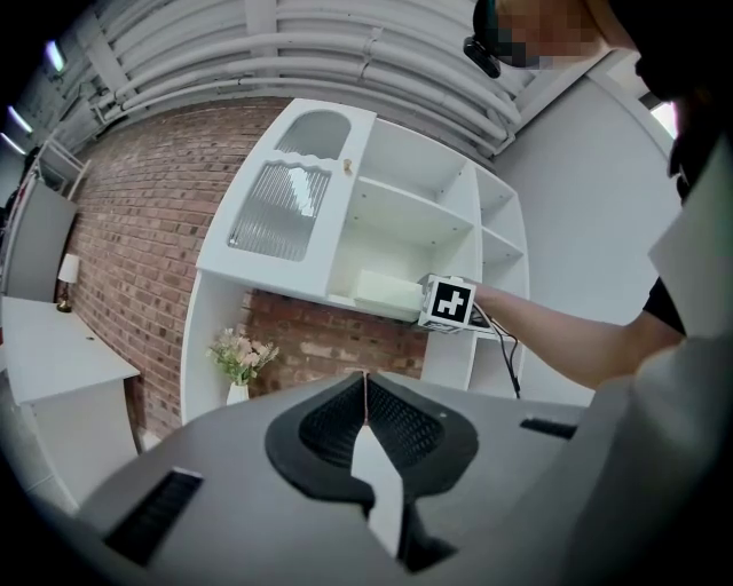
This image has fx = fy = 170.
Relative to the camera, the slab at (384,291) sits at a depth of 14.3 inches.
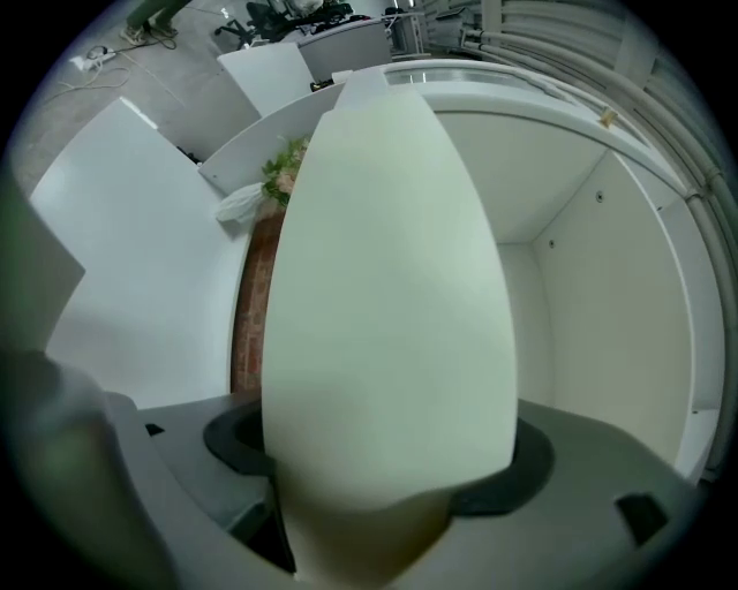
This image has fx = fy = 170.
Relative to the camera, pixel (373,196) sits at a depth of 3.2 inches.
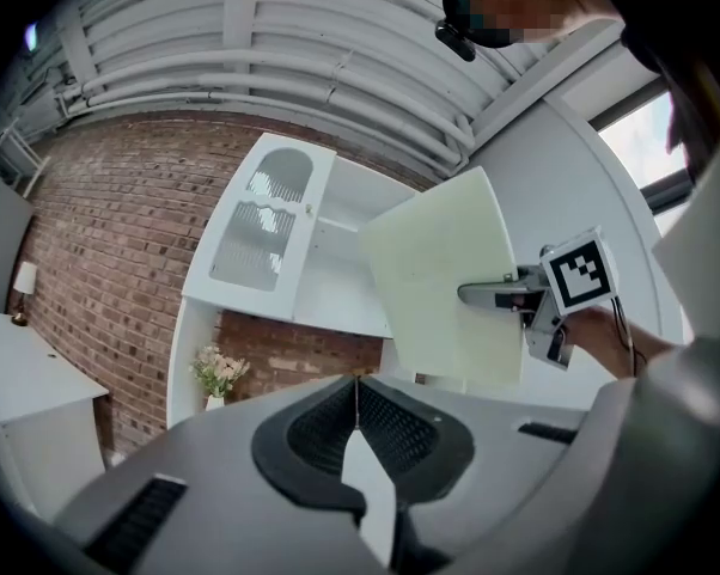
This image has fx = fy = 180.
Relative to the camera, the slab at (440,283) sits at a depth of 10.0 inches.
